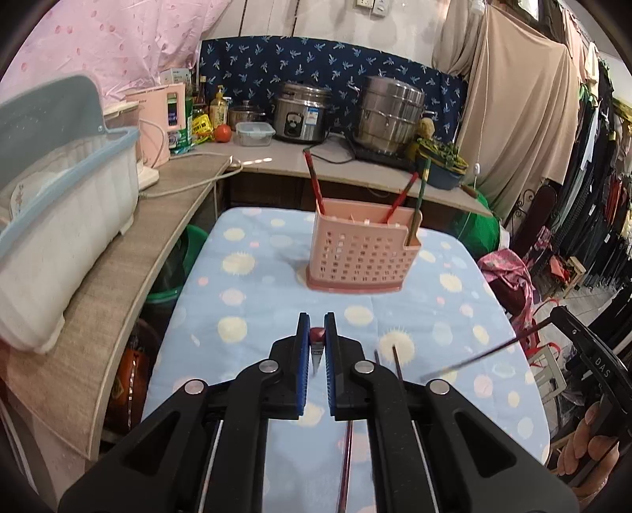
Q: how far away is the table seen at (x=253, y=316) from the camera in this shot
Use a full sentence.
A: In camera coordinates, the table seen at (x=253, y=316) has a depth of 36.0 centimeters.
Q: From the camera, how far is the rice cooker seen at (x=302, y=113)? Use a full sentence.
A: The estimated depth of the rice cooker seen at (x=302, y=113) from the camera is 85.3 centimeters.
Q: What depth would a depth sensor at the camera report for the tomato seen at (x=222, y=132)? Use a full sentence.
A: The estimated depth of the tomato seen at (x=222, y=132) from the camera is 83.1 centimeters.
